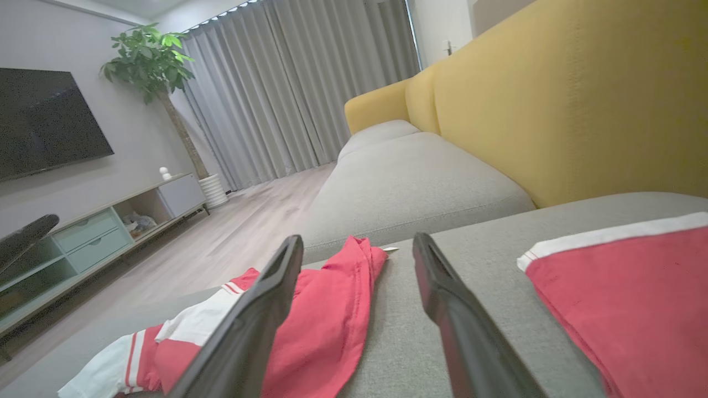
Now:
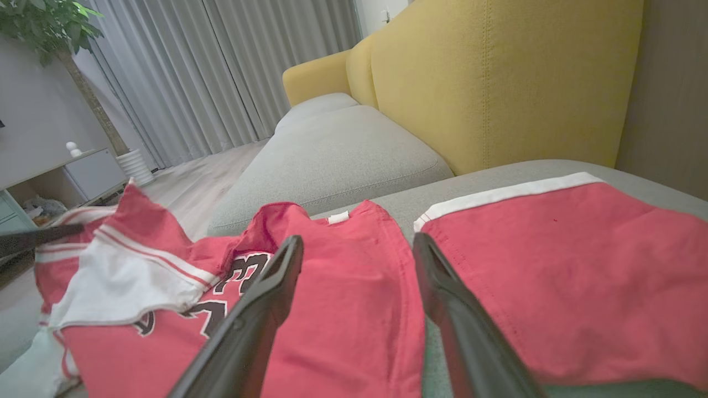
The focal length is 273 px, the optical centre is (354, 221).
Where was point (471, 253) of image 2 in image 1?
[588, 295]
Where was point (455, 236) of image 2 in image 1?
[567, 276]
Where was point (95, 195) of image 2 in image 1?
[180, 214]
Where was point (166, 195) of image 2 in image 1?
[238, 215]
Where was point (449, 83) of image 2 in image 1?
[530, 113]
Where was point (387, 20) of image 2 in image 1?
[448, 49]
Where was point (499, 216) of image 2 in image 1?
[615, 258]
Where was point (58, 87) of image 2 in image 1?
[156, 120]
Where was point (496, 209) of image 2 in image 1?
[610, 250]
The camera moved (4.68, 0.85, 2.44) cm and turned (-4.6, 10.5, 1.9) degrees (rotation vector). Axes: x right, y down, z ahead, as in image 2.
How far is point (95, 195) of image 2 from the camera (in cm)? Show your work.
Same point in image 1: (180, 214)
Lens distortion: too large to triangulate
Estimated depth ≈ 215.7 cm
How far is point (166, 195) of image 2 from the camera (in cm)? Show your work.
Same point in image 1: (238, 215)
Lens distortion: small
With the camera's turn undone = (238, 215) rotated by (4.6, -10.5, -1.9) degrees = (172, 196)
Disparity in x = 172 - 166 = 6 px, too small to triangulate
Estimated depth ≈ 225.5 cm
